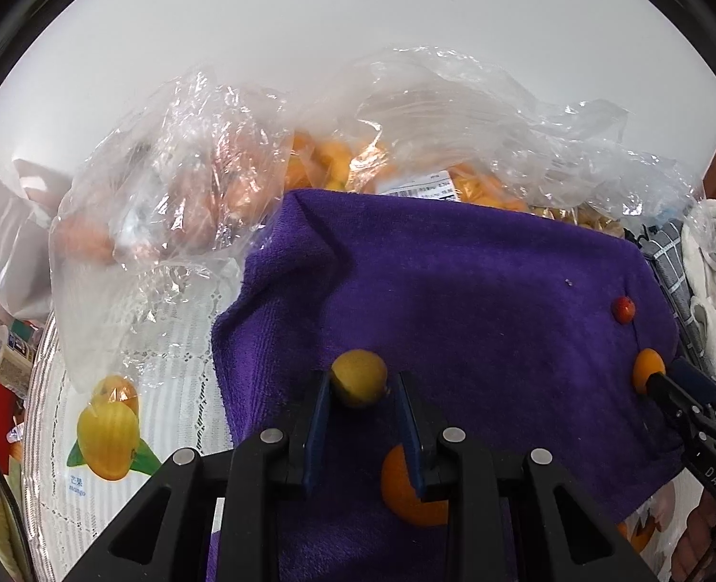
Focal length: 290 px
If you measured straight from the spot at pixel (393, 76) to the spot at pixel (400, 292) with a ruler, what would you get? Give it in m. Close to 0.158 m.
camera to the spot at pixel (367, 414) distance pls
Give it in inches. 5.1 in or so.
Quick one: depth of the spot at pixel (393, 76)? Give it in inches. Looks like 6.7 in.
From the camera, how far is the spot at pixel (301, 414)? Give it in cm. Close to 8.7 cm.
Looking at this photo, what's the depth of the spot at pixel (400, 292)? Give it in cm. About 17.4 cm.
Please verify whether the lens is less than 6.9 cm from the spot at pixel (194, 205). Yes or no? no
